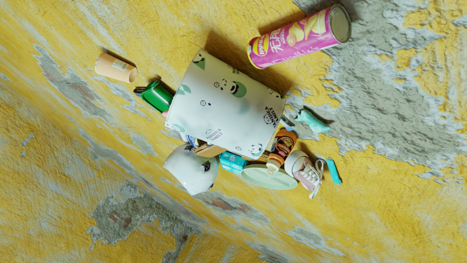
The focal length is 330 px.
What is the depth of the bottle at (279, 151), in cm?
101.3
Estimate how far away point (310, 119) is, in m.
0.90
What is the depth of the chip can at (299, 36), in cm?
66.4
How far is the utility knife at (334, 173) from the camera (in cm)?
110.2
